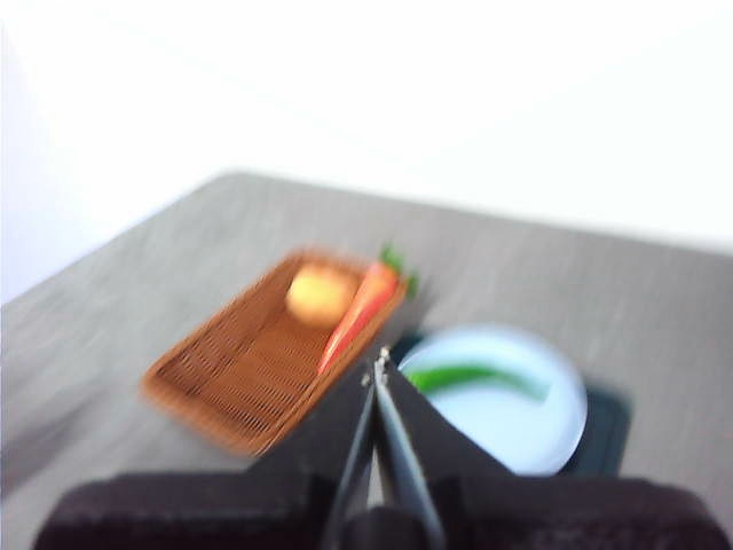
Can the camera see the pepper right now? Answer yes or no.
Answer:
yes
Find the plate. Give the pixel, then the depth in cm.
Answer:
x=515, y=430, 51.8 cm
